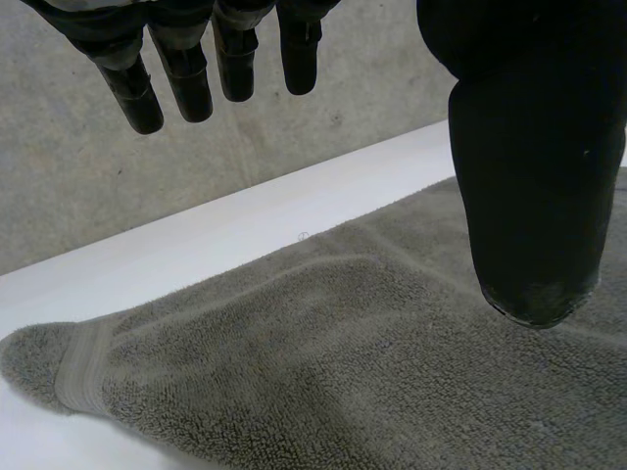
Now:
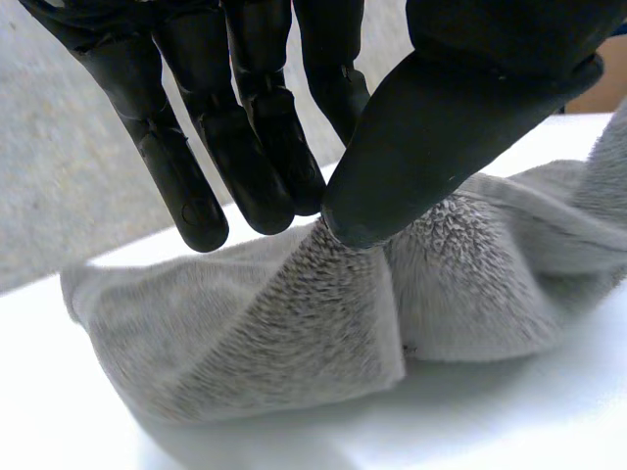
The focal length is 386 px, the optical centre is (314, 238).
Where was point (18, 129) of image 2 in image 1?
[109, 108]
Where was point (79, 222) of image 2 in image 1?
[153, 187]
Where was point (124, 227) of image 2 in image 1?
[188, 193]
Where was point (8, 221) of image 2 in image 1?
[99, 184]
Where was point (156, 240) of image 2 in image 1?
[214, 206]
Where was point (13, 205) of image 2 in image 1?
[103, 170]
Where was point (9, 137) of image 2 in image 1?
[102, 114]
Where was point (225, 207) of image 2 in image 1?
[274, 180]
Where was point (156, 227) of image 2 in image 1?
[214, 195]
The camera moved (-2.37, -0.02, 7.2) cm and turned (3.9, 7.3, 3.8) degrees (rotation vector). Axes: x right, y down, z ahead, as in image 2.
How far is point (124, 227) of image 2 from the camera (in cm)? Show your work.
Match in image 1: (188, 193)
Lens distortion: small
With the camera's turn undone = (188, 193) rotated by (-3.9, -7.3, -3.8) degrees = (130, 228)
Parallax in x = 130 − 124 = 6 px, too small to triangulate
Estimated depth ≈ 60.5 cm
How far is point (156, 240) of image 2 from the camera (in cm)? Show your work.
Match in image 1: (214, 206)
Lens distortion: small
With the camera's turn undone = (214, 206) rotated by (-3.9, -7.3, -3.8) degrees = (159, 240)
Parallax in x = 159 − 156 = 3 px, too small to triangulate
Estimated depth ≈ 60.6 cm
